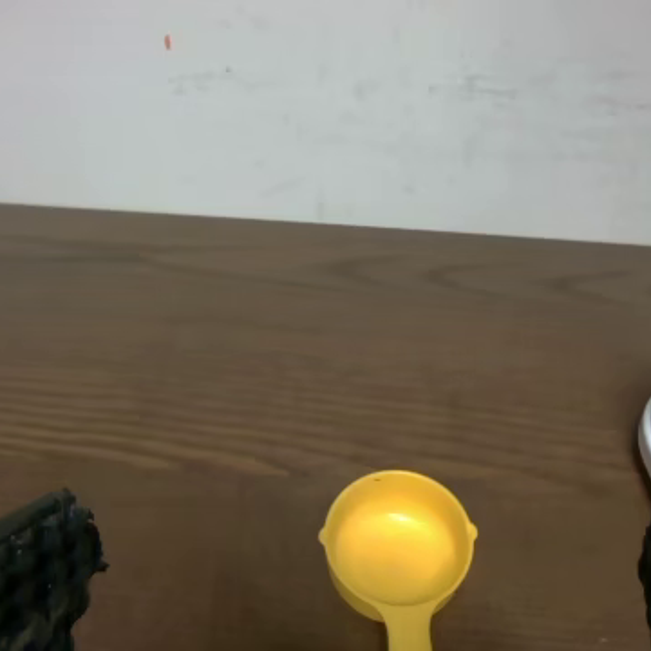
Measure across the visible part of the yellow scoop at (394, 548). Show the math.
Actual size ≈ 6.6 cm
Endpoints: (363, 614), (427, 479)
Size in pixels = √((427 − 363)² + (614 − 479)²) = 149 px
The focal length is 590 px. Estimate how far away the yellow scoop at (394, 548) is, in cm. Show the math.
Depth = focal length × actual size ÷ size in pixels = 590 × 6.6 ÷ 149 = 26.1 cm
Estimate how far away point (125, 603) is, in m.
0.251
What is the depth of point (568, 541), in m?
0.291
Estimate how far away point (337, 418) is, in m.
0.360
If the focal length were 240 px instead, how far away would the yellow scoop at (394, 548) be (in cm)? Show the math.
Depth = focal length × actual size ÷ size in pixels = 240 × 6.6 ÷ 149 = 10.6 cm
